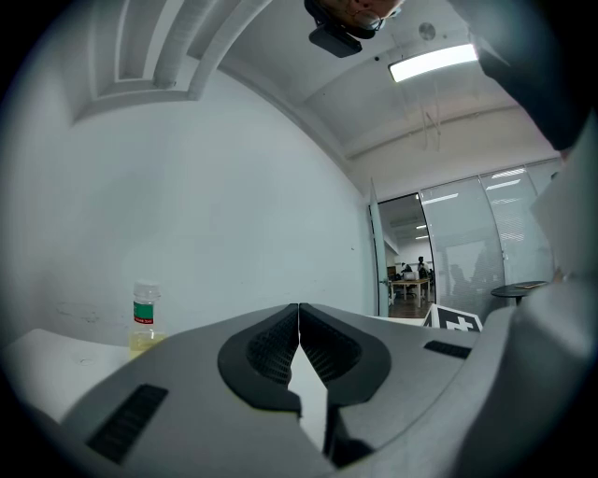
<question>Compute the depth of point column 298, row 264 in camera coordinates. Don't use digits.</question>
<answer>nine hundred fifteen millimetres</answer>
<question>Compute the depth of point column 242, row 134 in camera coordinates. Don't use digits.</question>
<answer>seven hundred twenty-seven millimetres</answer>
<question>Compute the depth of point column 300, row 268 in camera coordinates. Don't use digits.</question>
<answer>nine hundred twenty-one millimetres</answer>
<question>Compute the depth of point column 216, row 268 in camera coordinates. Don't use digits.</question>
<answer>five hundred forty millimetres</answer>
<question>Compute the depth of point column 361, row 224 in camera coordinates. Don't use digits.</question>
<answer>two thousand forty millimetres</answer>
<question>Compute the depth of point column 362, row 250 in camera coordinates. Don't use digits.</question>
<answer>one thousand eight hundred eighty-six millimetres</answer>
